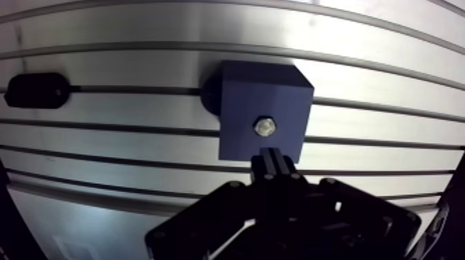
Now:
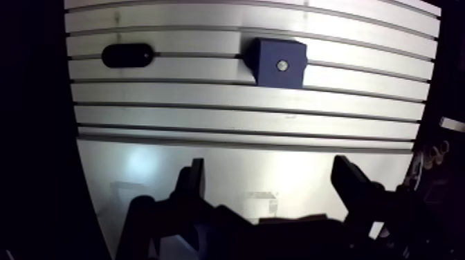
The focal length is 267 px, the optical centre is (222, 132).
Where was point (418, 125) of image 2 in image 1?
[451, 175]
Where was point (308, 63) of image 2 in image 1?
[312, 104]
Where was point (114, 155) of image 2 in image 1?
[50, 210]
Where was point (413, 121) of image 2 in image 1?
[445, 172]
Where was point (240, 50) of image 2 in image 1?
[197, 82]
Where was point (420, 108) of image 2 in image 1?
[457, 156]
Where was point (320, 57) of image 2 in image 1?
[332, 93]
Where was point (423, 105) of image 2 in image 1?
[461, 152]
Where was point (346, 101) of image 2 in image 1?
[363, 154]
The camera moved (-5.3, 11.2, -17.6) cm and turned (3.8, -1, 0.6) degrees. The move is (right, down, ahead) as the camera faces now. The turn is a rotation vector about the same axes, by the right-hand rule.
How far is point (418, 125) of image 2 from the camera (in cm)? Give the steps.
Match in image 1: (451, 175)
Lens distortion: too large to triangulate
Estimated depth ≈ 50.6 cm
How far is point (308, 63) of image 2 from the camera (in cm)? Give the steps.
Match in image 1: (312, 104)
Lens distortion: too large to triangulate
Estimated depth ≈ 47.0 cm
